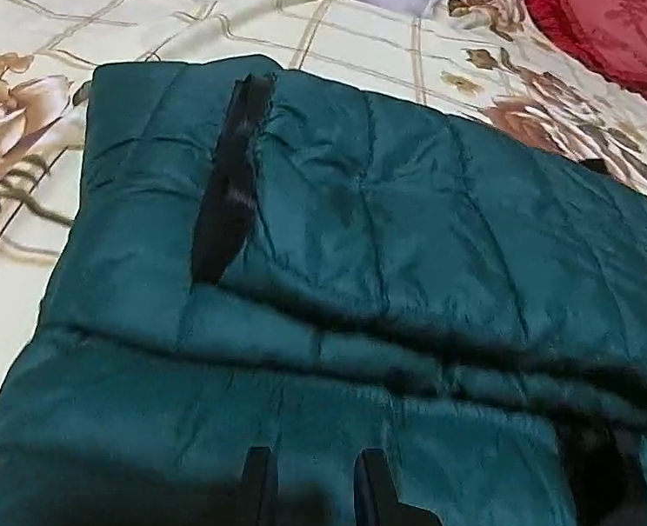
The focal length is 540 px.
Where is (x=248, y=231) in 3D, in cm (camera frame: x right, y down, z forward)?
(-2.4, -1.0, 16.9)

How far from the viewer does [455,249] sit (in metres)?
0.186

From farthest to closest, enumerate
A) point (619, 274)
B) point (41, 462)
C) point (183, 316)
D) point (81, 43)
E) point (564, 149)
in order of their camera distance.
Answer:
1. point (564, 149)
2. point (81, 43)
3. point (619, 274)
4. point (183, 316)
5. point (41, 462)

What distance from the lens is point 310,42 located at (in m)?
0.470

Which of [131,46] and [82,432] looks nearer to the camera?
[82,432]

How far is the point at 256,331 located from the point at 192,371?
0.026 m

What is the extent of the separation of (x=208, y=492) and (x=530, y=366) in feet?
0.390

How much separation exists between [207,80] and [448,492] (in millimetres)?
220

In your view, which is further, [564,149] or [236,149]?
[564,149]

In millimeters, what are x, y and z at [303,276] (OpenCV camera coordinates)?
(-6, 4, 166)

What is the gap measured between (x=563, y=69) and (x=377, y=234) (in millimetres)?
820

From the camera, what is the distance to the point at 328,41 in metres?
0.484

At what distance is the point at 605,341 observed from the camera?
0.176m

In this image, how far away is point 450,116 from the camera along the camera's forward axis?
25.8 cm

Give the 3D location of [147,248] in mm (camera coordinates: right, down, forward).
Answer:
(-62, -6, 185)

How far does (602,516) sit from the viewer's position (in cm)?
17.2

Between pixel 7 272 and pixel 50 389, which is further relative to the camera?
pixel 7 272

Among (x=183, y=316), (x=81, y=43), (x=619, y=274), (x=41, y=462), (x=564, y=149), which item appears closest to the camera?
(x=41, y=462)

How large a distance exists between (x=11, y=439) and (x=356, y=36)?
1.613 ft

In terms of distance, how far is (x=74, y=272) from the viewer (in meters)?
0.178

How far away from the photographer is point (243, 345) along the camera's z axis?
6.85 inches

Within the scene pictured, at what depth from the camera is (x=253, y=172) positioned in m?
0.180

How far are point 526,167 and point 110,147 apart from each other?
0.194m
